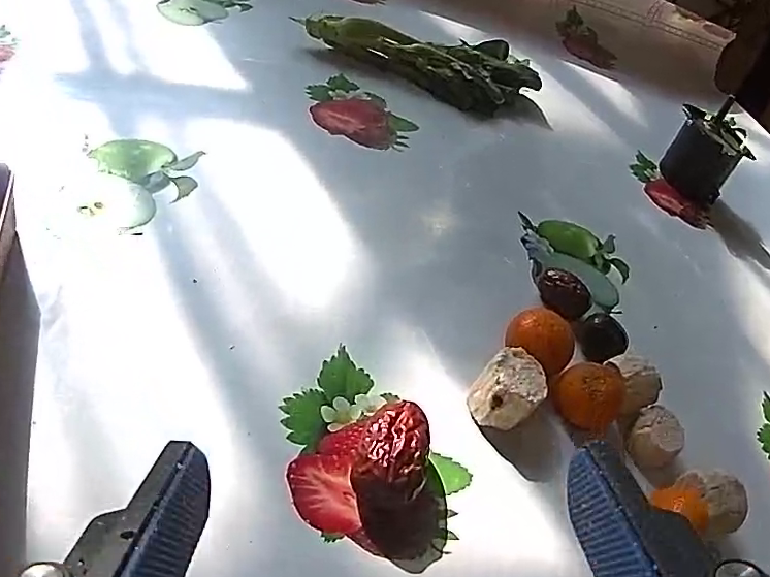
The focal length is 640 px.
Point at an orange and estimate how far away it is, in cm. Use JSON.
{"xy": [539, 329], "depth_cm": 28.7}
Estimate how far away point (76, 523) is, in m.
0.188
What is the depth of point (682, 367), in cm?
33.5
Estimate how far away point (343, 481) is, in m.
0.233
